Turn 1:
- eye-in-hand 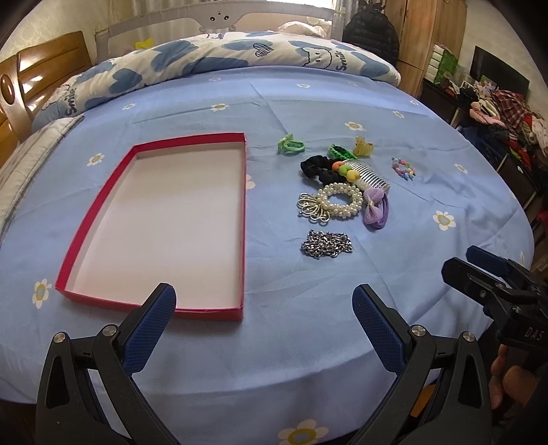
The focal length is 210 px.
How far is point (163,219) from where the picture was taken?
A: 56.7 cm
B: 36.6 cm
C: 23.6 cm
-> C
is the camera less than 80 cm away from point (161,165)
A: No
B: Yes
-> B
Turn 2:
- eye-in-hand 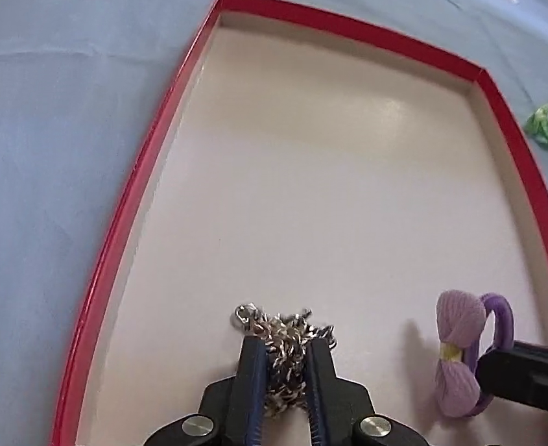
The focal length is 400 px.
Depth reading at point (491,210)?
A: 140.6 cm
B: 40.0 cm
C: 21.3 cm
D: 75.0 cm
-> C
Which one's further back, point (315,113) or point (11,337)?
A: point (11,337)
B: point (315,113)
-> B
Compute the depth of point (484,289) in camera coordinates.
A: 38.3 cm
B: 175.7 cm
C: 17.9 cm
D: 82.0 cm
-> C
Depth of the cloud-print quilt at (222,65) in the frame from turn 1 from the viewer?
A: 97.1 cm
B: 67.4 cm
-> B
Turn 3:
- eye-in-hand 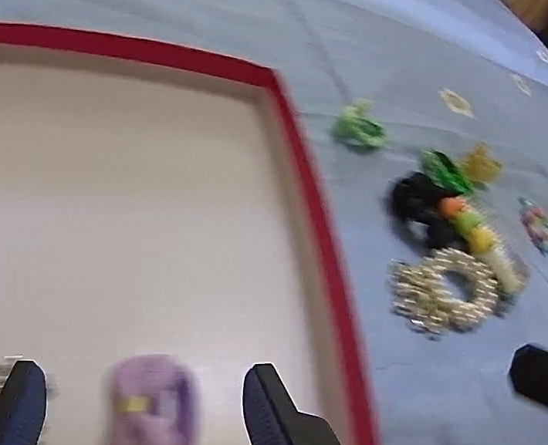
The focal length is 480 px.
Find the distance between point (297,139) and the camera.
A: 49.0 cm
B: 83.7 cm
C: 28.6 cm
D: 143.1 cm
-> C
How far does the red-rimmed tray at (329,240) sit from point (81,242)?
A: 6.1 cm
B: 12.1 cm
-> B
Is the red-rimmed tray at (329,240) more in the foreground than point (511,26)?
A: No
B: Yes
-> B
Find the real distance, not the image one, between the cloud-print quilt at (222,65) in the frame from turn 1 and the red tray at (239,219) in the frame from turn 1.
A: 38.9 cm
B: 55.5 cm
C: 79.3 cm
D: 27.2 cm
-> C
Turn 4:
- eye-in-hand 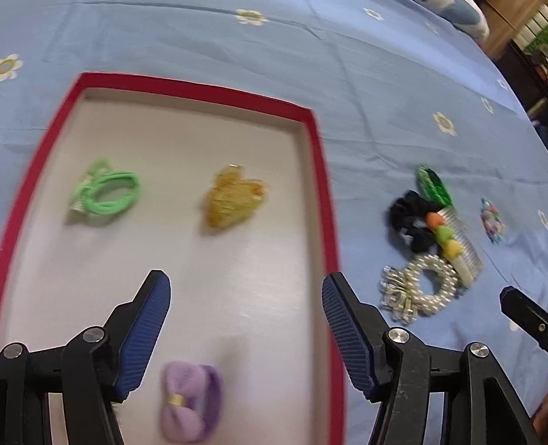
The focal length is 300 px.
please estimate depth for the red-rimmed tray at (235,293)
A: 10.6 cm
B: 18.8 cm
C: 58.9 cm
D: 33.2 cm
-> B
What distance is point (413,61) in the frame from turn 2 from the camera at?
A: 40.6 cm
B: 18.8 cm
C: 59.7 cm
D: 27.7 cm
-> D
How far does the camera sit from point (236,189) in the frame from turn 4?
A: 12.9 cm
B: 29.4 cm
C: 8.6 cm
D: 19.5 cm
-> D
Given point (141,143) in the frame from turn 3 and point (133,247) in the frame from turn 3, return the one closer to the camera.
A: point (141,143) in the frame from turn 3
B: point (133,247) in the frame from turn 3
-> B
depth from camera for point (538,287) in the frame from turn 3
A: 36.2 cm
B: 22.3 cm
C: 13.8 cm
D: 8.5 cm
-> A
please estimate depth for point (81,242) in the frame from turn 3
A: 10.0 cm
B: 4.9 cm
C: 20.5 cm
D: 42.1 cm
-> C
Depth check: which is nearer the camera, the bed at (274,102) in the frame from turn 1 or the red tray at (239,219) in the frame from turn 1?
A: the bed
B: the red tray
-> B
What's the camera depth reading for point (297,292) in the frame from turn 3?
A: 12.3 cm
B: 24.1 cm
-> B
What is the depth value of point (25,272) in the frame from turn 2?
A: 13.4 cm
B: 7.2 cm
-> A
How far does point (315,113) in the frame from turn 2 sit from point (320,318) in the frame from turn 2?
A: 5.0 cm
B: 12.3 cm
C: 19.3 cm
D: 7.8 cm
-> B
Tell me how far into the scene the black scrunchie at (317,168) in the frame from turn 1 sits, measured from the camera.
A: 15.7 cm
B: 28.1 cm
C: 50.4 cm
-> B
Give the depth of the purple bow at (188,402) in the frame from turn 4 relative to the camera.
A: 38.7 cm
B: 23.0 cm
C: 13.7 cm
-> C
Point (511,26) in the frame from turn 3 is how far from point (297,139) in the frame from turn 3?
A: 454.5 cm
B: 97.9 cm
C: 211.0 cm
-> B
